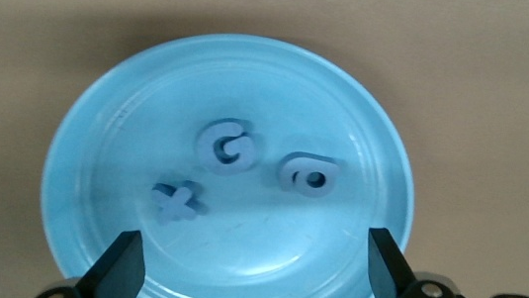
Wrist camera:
<question>Point to the blue plate, then give the depth in m. Answer 'skip' if you can't see it.</question>
<answer>(112, 138), 0.204 m</answer>
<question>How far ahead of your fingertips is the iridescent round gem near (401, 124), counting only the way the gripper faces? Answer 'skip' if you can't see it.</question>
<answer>skip</answer>
